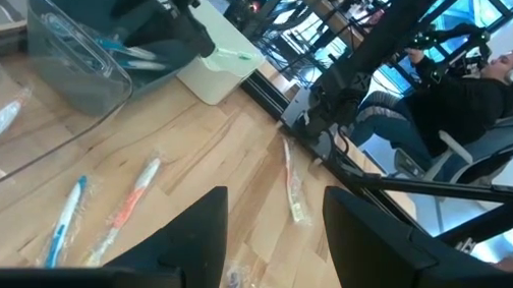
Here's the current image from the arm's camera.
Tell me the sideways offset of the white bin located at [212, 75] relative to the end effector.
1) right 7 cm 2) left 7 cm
2)
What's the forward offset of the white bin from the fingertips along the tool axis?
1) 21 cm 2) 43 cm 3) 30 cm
2)
